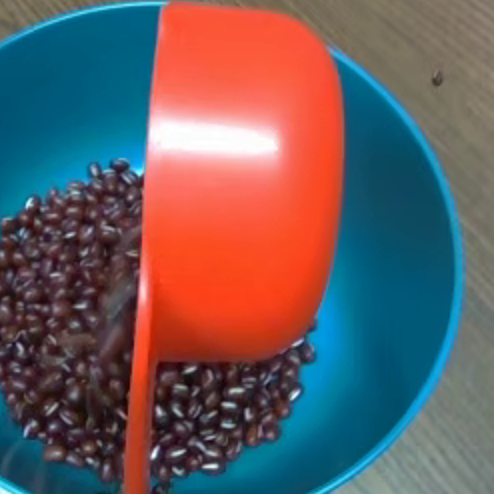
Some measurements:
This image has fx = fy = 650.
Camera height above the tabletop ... 264 millimeters
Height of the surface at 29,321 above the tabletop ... 55 millimeters
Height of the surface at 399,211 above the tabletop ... 88 millimeters
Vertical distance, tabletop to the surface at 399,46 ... 0 millimeters
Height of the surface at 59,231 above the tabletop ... 49 millimeters
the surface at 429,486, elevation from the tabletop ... 0 millimeters
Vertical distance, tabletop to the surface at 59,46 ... 96 millimeters
